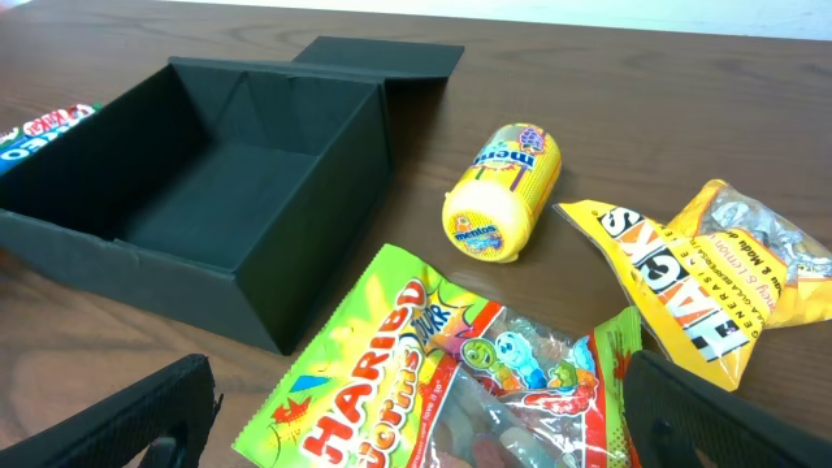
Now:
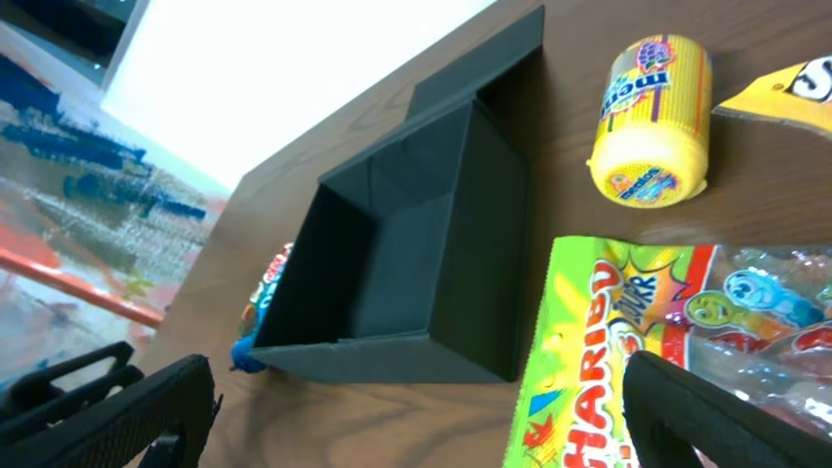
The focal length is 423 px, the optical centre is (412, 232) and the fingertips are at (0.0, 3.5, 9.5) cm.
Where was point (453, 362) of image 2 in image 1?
[242, 314]
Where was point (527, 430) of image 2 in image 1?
[281, 405]
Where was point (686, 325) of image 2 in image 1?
[457, 359]
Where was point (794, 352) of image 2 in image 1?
[521, 405]
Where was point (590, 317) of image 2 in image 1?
[385, 324]
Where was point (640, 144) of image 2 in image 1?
[493, 202]
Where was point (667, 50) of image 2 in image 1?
[542, 143]
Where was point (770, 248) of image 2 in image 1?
[535, 324]
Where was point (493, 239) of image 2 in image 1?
[333, 218]
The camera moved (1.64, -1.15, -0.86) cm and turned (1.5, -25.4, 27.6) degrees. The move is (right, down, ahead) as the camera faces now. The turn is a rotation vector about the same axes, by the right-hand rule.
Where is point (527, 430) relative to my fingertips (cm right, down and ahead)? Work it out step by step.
Same point in image 1: (281, 405)
Lens distortion: small
Corrected for the turn = (281, 405) rotated by (-1.5, 25.4, -27.6) degrees = (565, 416)
Shift in x = 565 - 527 = 38 px
Pixels from centre = 565 - 412 = 153 px
Depth = (focal length * move right - pixels from centre * move ahead) / shift = (423 * 1.64 - 153 * (-0.86)) / 38 = (693.72 - (-131.58)) / 38 = 825.3 / 38 = 21.7 cm
Right of the camera = (x - centre x) * depth / focal length = (527 - 412) * 21.7 / 423 = 5.9 cm
Down from the camera = (y - centre y) * depth / focal length = (430 - 232) * 21.7 / 423 = 10.2 cm
From the fingertips = (right, down, depth) - fingertips = (5.9, 10.2, 21.7) - (0.0, 3.5, 9.5) = (5.9, 6.7, 12.2) cm
Between the fingers? no
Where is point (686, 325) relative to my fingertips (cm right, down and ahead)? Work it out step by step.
Same point in image 1: (457, 359)
Lens distortion: small
Corrected for the turn = (457, 359) rotated by (-1.5, 25.4, -27.6) degrees = (738, 304)
Shift in x = 738 - 686 = 52 px
Pixels from centre = 738 - 412 = 326 px
Depth = (focal length * move right - pixels from centre * move ahead) / shift = (423 * 1.64 - 326 * (-0.86)) / 52 = (693.72 - (-280.36)) / 52 = 974.08 / 52 = 18.7 cm
Right of the camera = (x - centre x) * depth / focal length = (686 - 412) * 18.7 / 423 = 12.1 cm
Down from the camera = (y - centre y) * depth / focal length = (325 - 232) * 18.7 / 423 = 4.1 cm
From the fingertips = (right, down, depth) - fingertips = (12.1, 4.1, 18.7) - (0.0, 3.5, 9.5) = (12.1, 0.6, 9.2) cm
Between the fingers? no
